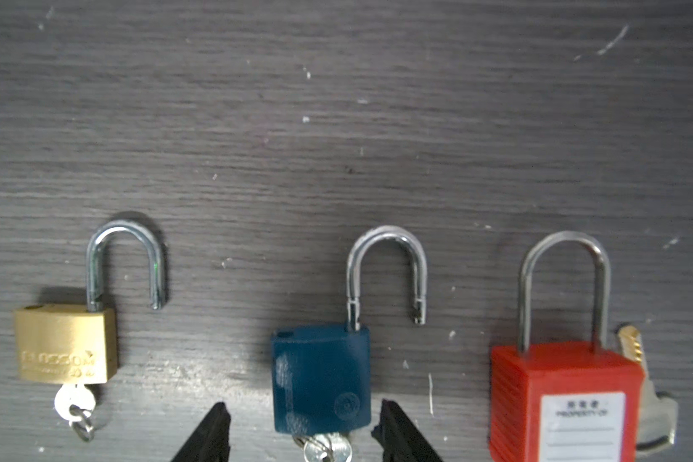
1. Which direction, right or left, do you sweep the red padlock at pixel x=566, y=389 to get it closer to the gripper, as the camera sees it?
left
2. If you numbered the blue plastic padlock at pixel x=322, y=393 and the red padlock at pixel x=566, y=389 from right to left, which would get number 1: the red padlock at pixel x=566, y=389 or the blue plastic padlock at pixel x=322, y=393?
the red padlock
